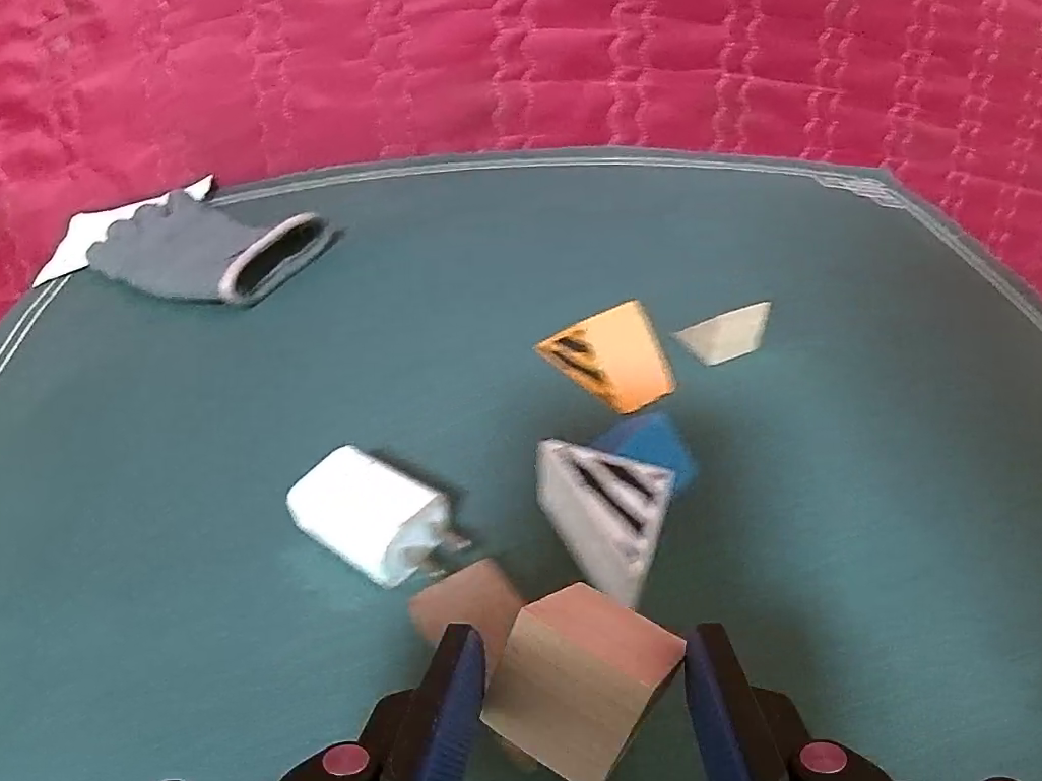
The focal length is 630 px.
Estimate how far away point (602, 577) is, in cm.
18.2
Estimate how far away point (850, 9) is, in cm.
42.7
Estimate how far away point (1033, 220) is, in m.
0.619
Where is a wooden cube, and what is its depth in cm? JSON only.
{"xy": [583, 667], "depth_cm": 11.0}
